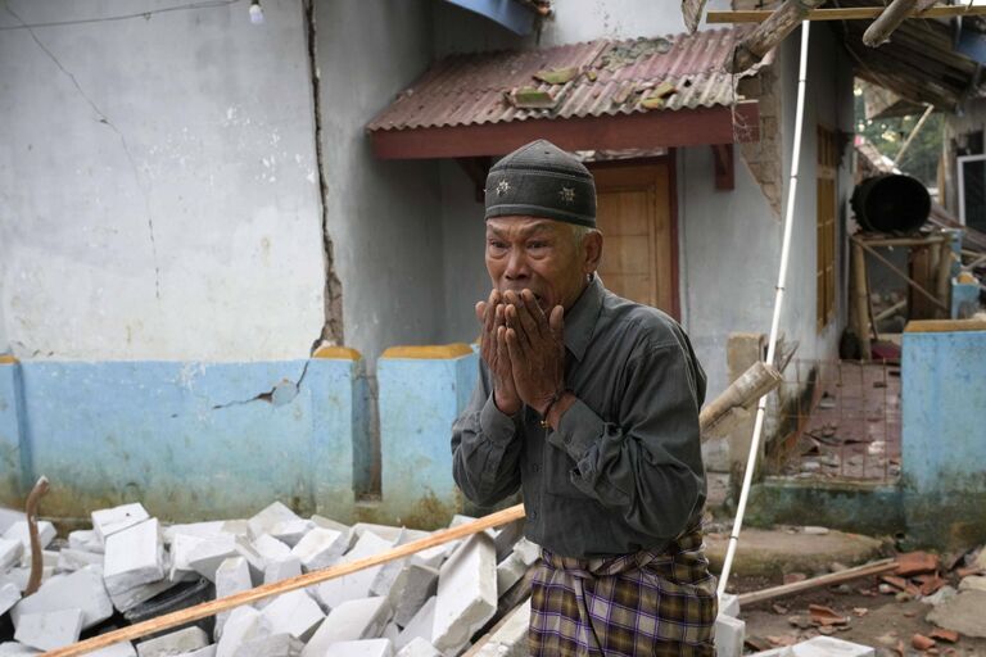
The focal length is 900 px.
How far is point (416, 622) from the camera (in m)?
4.410
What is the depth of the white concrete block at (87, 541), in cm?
603.3
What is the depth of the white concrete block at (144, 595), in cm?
515.0
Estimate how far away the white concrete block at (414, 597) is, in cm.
458.2
